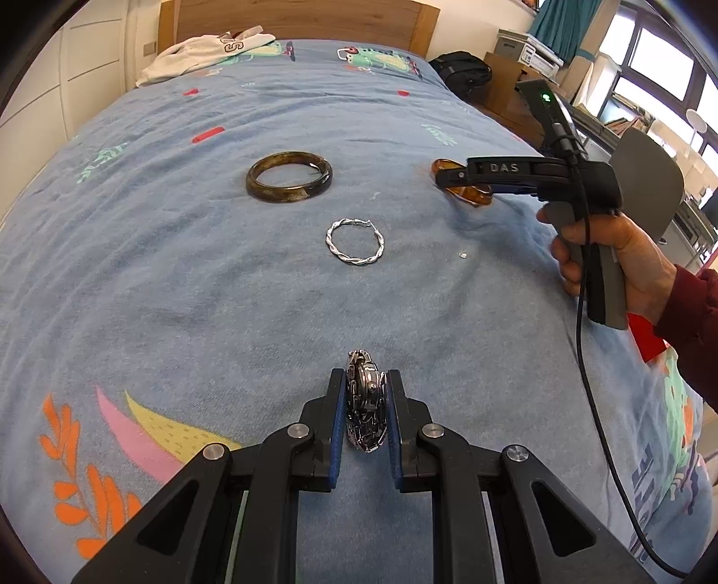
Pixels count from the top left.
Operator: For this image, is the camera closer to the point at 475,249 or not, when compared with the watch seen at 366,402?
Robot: Nope.
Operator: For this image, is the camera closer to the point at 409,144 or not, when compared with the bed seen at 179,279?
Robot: Nope.
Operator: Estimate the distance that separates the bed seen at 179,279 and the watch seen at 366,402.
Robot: ~13.2 centimetres.
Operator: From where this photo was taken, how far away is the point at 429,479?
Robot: ~6.4 centimetres.
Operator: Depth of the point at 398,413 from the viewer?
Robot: ~8.8 centimetres.
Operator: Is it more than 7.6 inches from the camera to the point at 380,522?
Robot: Nope.
